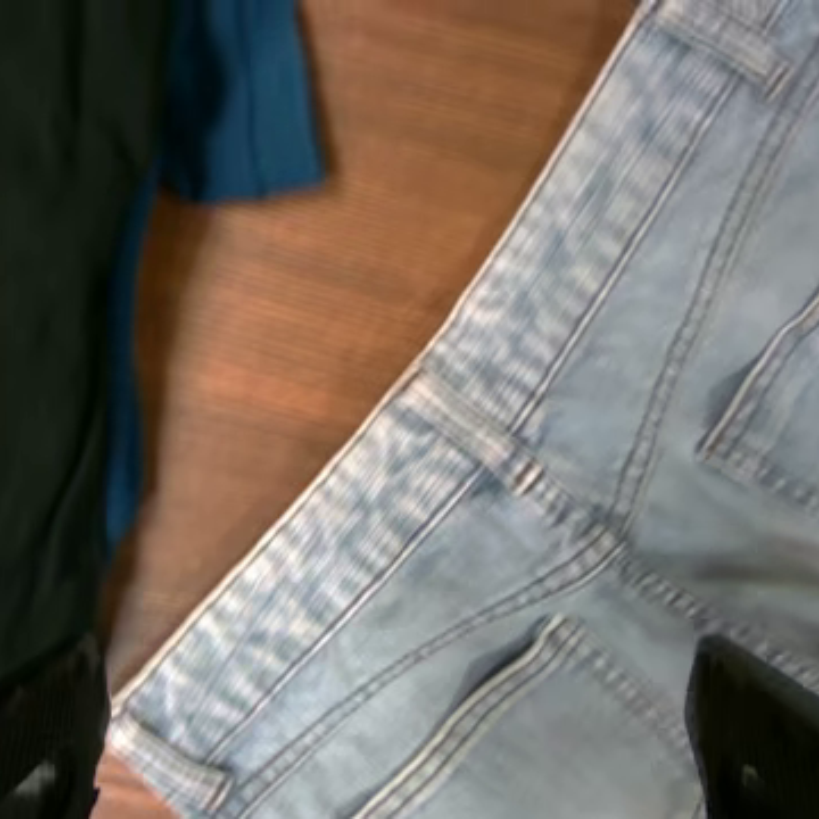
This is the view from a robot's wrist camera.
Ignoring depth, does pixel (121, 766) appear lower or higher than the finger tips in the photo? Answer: lower
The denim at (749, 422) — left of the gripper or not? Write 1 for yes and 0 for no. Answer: 0
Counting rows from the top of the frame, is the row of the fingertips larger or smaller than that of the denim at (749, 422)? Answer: larger
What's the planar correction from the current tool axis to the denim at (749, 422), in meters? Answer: right 0.126 meters, down 0.049 meters
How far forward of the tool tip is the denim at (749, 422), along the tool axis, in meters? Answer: ~0.168 meters
